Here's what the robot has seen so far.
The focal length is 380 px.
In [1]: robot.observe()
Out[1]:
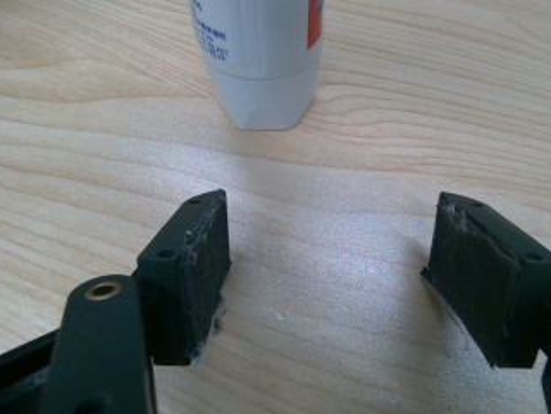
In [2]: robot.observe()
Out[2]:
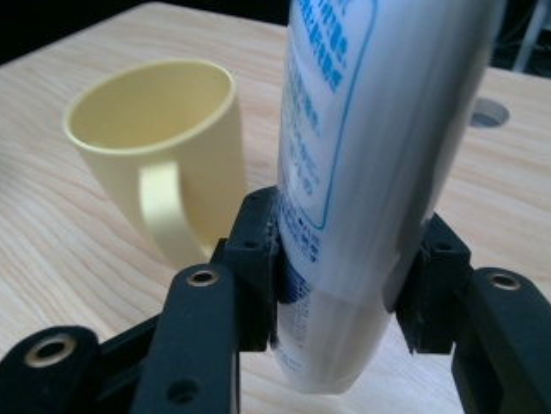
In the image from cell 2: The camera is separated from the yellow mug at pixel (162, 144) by 16.6 centimeters.
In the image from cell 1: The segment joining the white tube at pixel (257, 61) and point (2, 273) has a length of 9.4 centimeters.
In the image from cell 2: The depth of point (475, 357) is 6.7 centimeters.
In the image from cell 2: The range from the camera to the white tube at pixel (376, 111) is 5.0 centimeters.
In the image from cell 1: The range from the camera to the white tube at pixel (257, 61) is 10.3 centimeters.
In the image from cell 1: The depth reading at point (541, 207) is 11.3 centimeters.
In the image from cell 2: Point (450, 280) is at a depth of 7.3 centimeters.
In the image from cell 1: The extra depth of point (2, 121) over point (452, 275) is 5.7 centimeters.
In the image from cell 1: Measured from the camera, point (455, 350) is 9.5 centimeters away.
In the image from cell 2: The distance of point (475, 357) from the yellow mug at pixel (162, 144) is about 14.3 centimeters.
